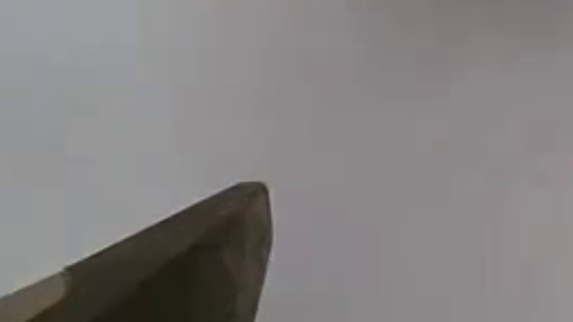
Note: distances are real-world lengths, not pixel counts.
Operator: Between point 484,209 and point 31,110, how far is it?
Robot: 10.2 cm
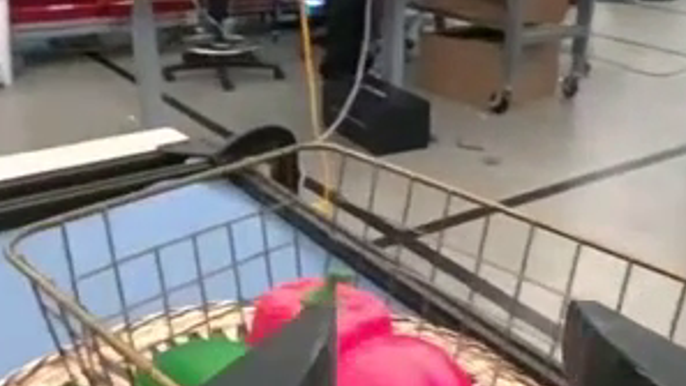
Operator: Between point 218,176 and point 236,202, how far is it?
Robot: 3.5 cm
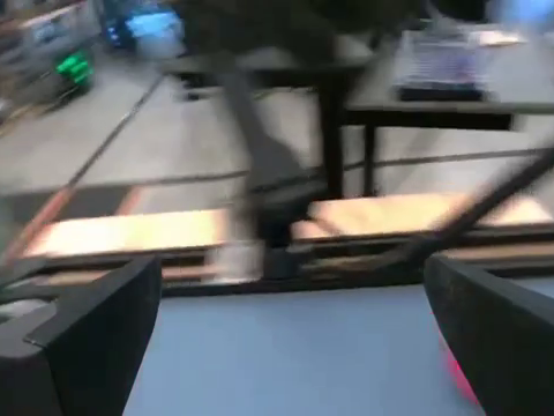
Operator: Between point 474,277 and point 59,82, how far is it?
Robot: 406.0 cm
